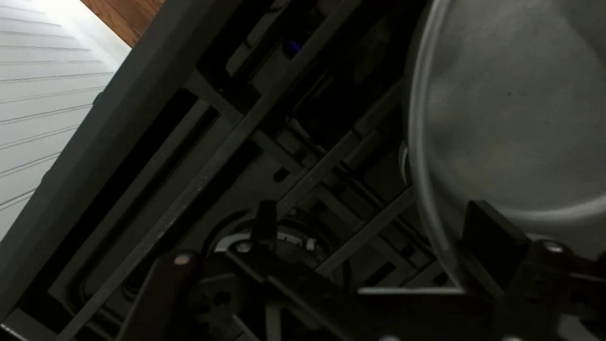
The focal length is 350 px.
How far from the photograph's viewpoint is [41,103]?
2.271 feet

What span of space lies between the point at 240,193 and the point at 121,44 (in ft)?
3.694

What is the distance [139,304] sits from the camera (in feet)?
0.292

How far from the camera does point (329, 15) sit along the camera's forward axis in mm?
183

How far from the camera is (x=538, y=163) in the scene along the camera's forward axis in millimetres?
189

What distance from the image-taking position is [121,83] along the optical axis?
204 mm

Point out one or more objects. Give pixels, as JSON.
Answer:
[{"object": "open pot", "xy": [516, 119]}]

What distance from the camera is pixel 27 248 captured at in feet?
0.823

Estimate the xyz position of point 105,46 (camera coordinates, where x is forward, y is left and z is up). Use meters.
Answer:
(1.071, 0.616, 0.388)

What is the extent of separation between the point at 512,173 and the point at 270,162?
0.152 metres

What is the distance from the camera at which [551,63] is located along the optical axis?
6.82 inches

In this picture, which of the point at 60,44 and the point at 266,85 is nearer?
the point at 266,85

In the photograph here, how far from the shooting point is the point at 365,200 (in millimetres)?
255

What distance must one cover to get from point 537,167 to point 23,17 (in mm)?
1140

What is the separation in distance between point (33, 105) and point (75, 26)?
490mm

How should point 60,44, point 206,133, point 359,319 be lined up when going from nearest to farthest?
1. point 359,319
2. point 206,133
3. point 60,44

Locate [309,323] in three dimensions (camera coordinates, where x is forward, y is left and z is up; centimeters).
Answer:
(8.2, -0.1, -3.6)

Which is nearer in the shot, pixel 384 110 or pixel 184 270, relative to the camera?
pixel 184 270
